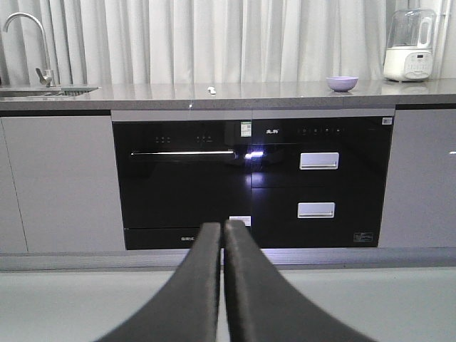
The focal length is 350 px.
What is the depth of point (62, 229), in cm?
162.4
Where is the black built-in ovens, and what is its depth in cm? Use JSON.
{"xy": [249, 179], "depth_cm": 154.8}
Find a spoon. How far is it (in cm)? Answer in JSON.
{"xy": [211, 90], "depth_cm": 164.8}
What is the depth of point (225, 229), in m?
0.113
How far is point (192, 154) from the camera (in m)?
1.498
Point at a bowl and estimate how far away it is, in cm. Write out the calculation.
Pixel: (342, 83)
Edge pixels: (328, 84), (355, 84)
Apparent size = 355 - 328 = 27 px
Actual size ≈ 11.2 cm
Distance = focal length · actual size / apparent size = 350 · 11.2 / 27 = 145.2 cm
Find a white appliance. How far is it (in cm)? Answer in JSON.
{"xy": [409, 46], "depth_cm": 182.4}
